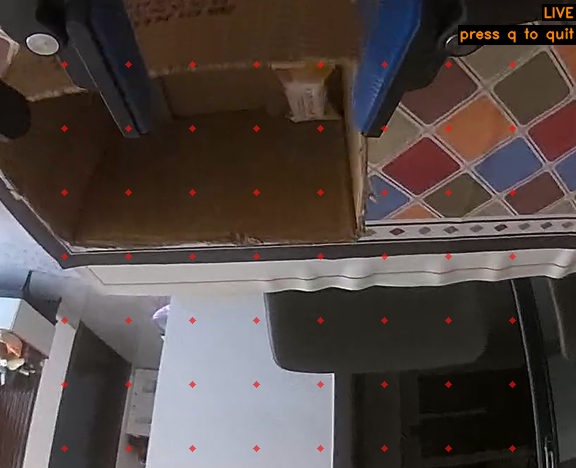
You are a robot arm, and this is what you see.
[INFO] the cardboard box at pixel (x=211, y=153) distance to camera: 35.5 cm
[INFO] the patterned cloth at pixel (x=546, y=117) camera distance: 38.2 cm
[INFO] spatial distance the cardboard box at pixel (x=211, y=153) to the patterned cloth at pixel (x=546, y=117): 33.4 cm
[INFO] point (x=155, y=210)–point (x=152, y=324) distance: 255.3 cm
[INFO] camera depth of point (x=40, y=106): 28.2 cm
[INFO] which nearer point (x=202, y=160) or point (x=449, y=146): point (x=202, y=160)
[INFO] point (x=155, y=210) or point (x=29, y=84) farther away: point (x=155, y=210)
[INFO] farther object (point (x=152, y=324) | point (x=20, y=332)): point (x=152, y=324)
